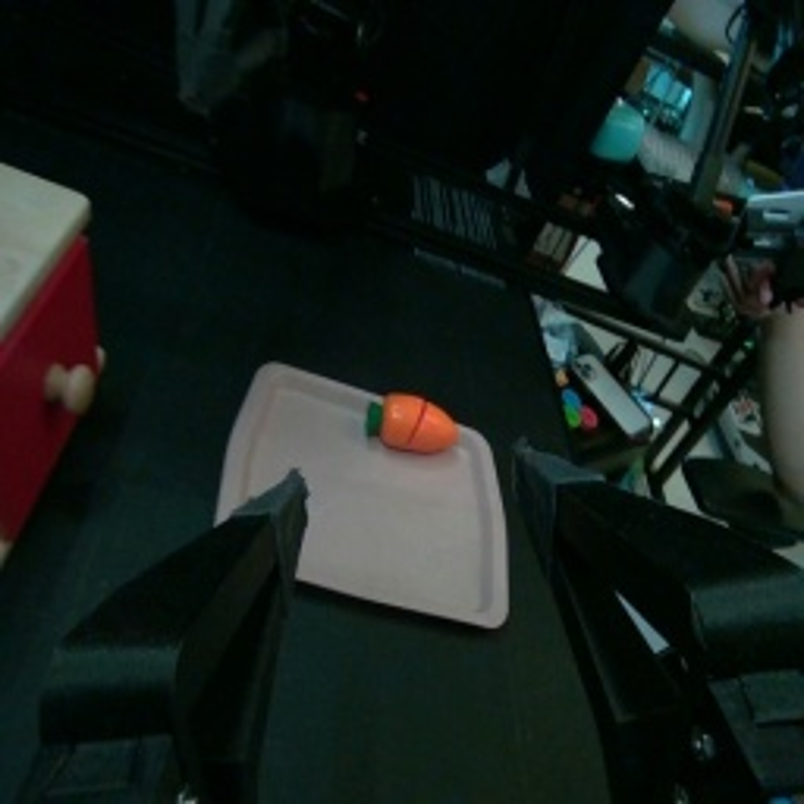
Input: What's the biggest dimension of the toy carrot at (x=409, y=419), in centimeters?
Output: Looks like 7.9 centimeters.
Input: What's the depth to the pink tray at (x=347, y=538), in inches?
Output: 15.1 inches, roughly.
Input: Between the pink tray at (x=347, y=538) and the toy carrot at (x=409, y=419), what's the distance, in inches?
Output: About 3.9 inches, straight-line.
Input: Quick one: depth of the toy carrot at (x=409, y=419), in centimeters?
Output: I'd say 43.7 centimeters.
